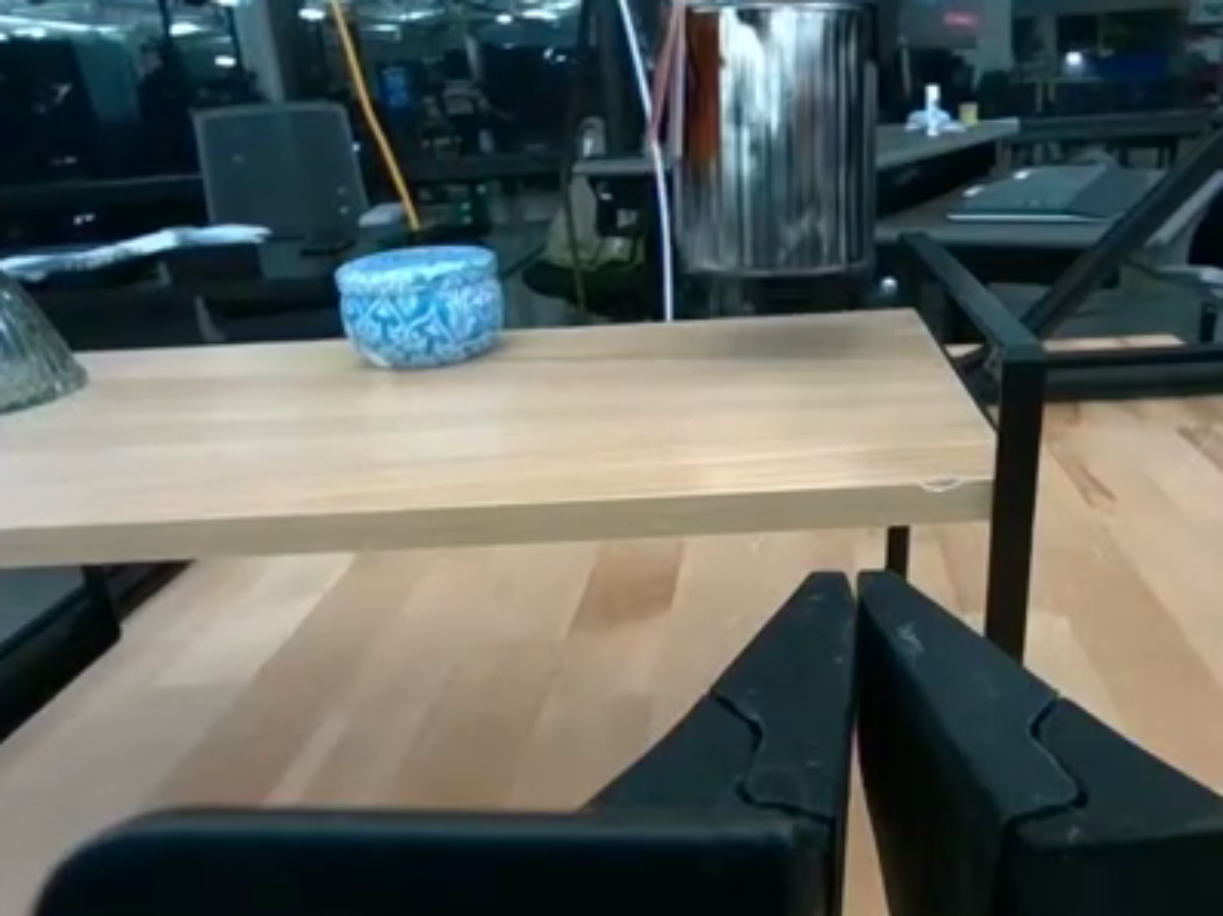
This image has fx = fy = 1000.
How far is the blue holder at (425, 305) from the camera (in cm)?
37.7
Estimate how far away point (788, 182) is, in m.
0.35
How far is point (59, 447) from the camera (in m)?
0.32
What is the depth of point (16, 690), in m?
0.44
